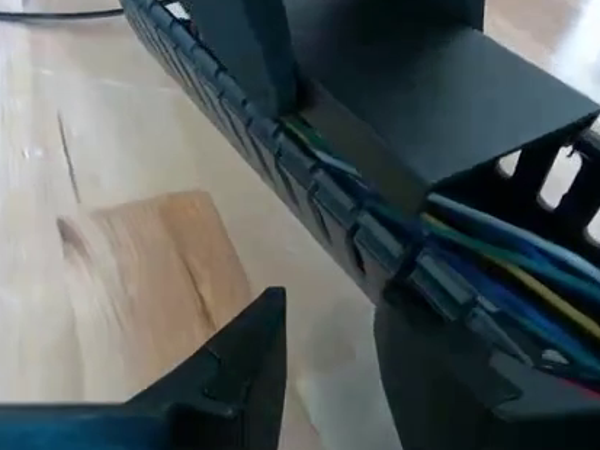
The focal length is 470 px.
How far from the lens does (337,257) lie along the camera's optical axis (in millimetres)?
106

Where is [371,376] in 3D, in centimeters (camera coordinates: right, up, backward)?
(1.8, -3.8, -11.8)

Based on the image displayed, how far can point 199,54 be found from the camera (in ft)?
0.43

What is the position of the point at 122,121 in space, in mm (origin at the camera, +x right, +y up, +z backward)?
(-66, 38, -172)

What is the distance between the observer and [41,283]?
123 millimetres

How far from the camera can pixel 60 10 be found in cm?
22.2

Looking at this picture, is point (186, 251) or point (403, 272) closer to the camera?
point (403, 272)

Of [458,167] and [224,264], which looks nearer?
[458,167]

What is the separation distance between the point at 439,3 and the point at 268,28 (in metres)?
0.04

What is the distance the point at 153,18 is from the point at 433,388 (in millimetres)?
136

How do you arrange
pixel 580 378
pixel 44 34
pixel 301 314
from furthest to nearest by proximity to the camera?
pixel 44 34, pixel 301 314, pixel 580 378

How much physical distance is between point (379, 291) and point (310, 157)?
0.107 feet

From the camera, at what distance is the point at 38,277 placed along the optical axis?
0.408ft

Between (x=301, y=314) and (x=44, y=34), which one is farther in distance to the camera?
(x=44, y=34)

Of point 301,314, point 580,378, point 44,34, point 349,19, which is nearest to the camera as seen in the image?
point 580,378

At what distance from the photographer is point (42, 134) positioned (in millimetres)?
162

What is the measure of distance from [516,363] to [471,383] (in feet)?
0.04

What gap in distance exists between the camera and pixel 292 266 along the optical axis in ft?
0.45

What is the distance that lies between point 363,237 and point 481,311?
0.03 metres

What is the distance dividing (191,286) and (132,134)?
0.229ft

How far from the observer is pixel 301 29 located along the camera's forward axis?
0.337 feet

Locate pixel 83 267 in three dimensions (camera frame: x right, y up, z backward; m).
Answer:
(-0.060, -0.012, -0.128)

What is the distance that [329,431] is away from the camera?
108 millimetres
